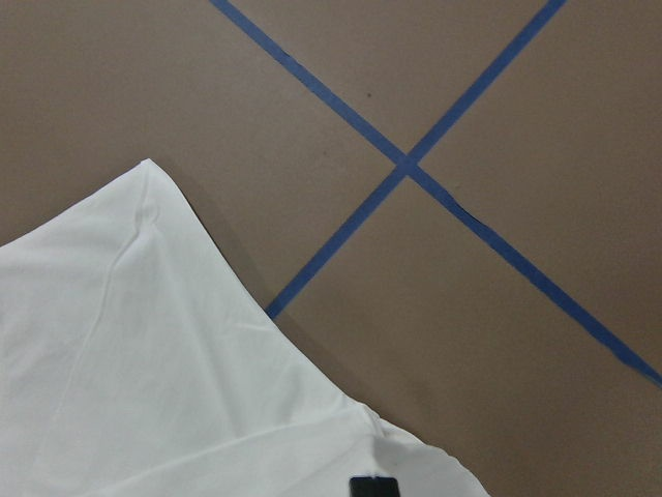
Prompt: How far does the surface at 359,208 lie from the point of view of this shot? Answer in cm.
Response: 34.9

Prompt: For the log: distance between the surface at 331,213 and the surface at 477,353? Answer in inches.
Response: 5.5

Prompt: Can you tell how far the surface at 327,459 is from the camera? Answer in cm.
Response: 32.3

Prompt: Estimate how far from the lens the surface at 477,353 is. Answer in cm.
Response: 32.2

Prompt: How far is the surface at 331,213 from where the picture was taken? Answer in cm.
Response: 35.1

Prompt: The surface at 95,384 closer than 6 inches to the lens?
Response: No

